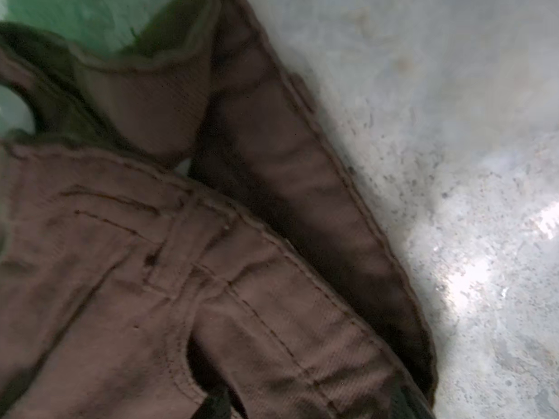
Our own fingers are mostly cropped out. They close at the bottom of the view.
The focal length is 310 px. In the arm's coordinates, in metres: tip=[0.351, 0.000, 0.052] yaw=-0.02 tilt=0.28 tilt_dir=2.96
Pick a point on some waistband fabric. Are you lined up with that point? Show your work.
Waistband fabric: pixel (232, 250)
Where the gripper would land: (322, 346)
Gap right in the picture ≈ -0.034 m
Gap up in the picture ≈ 0.033 m
Picture right, in the arm's axes = (cos(yaw), sin(yaw)) = (cos(-0.02), sin(-0.02)) = (1.000, -0.020)
Picture up, in the arm's axes = (-sin(yaw), cos(yaw)) = (0.020, 1.000)
Move = gap right * picture right + gap up * picture up = -0.034 * (1.000, -0.020) + 0.033 * (0.020, 1.000) = (-0.033, 0.034) m
Target = tip + move = (0.351, 0.000) + (-0.033, 0.034) = (0.318, 0.034) m
Length of the move = sqrt((-0.033)^2 + 0.034^2) = 0.047 m
Lined up (within 0.02 m)? 0.047 >= 0.02, so no
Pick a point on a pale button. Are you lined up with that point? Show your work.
Pale button: pixel (6, 107)
Where the gripper would land: (322, 346)
Gap right in the picture ≈ -0.098 m
Gap up in the picture ≈ 0.078 m
Picture right, in the arm's axes = (cos(yaw), sin(yaw)) = (cos(-0.02), sin(-0.02)) = (1.000, -0.020)
Picture up, in the arm's axes = (-sin(yaw), cos(yaw)) = (0.020, 1.000)
Move = gap right * picture right + gap up * picture up = -0.098 * (1.000, -0.020) + 0.078 * (0.020, 1.000) = (-0.096, 0.080) m
Target = tip + move = (0.351, 0.000) + (-0.096, 0.080) = (0.255, 0.080) m
Length of the move = sqrt((-0.096)^2 + 0.080^2) = 0.125 m
Lined up (within 0.02 m)? 0.125 >= 0.02, so no
